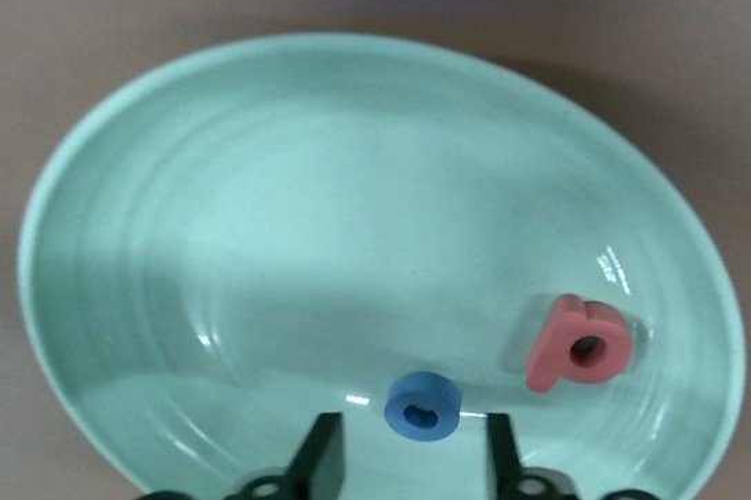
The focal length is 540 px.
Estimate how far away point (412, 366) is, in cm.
17.5
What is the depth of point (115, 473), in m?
0.230
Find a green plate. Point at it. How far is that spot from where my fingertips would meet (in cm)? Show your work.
Where the fingertips would meet: at (412, 441), depth ≈ 16.4 cm
Green plate: at (276, 178), depth ≈ 14.6 cm
Forward = object depth - fingertip depth = 14.6 - 16.4 = -1.8 cm
Right of the fingertips ≈ -3.6 cm
Down from the fingertips ≈ -7.9 cm
Straight-line distance = sqrt(forward^2 + right^2 + down^2) = sqrt((-1.8)^2 + (-3.6)^2 + (-7.9)^2) = 8.9 cm
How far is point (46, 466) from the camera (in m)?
0.232
